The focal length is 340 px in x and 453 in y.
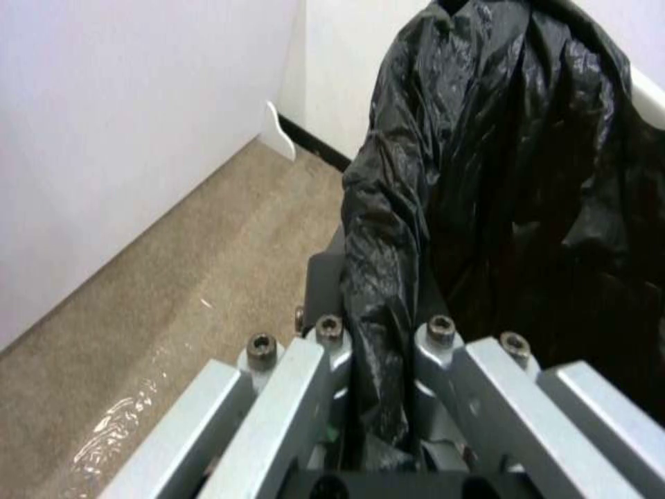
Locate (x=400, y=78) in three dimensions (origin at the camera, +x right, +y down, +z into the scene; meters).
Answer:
(0.024, -0.046, 0.122)

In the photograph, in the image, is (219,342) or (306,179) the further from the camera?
(306,179)

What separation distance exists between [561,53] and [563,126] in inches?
1.08

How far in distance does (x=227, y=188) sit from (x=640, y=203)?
86.6cm

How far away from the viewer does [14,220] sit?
404mm

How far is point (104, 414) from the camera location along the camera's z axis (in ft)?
1.577

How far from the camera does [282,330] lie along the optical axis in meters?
0.696

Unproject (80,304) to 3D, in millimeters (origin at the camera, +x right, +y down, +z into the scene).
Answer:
(-425, 71, 561)

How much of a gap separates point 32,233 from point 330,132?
2.951ft

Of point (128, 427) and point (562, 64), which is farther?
point (128, 427)

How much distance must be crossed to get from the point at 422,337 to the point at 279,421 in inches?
1.69

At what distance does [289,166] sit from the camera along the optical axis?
1.108m

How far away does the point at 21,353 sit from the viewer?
483 millimetres

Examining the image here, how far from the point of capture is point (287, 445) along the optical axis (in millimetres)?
66

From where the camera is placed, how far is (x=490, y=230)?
0.653ft

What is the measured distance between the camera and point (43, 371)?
1.579ft

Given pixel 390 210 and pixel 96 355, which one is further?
pixel 96 355
